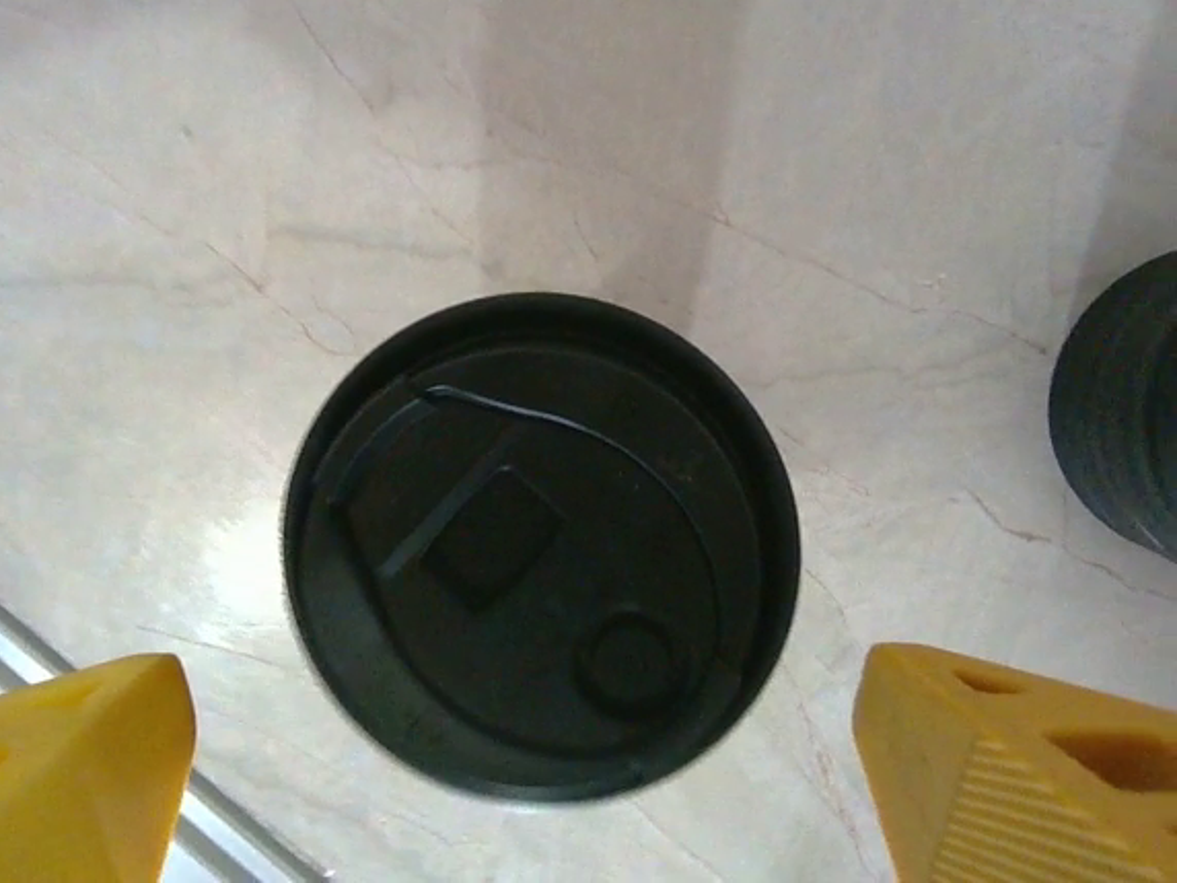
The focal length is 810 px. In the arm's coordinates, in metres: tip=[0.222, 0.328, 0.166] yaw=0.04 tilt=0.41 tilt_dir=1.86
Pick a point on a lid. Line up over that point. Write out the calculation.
Lid: pixel (544, 542)
Spot straight below the gripper: (543, 602)
Error right in the picture ~ -0.001 m
Error up in the picture ~ 0.009 m
Picture right, in the arm's axes = (cos(yaw), sin(yaw)) = (cos(0.04), sin(0.04)) = (0.999, 0.040)
Picture up, in the arm's axes = (-sin(yaw), cos(yaw)) = (-0.040, 0.999)
Move = error right * picture right + error up * picture up = -0.001 * (0.999, 0.040) + 0.009 * (-0.040, 0.999) = (-0.001, 0.009) m
Target = tip + move = (0.222, 0.328) + (-0.001, 0.009) = (0.221, 0.337) m
Distance to move = sqrt((-0.001)**2 + 0.009**2) = 0.009 m
Lined up already (within 0.02 m)? 0.009 < 0.02, so yes
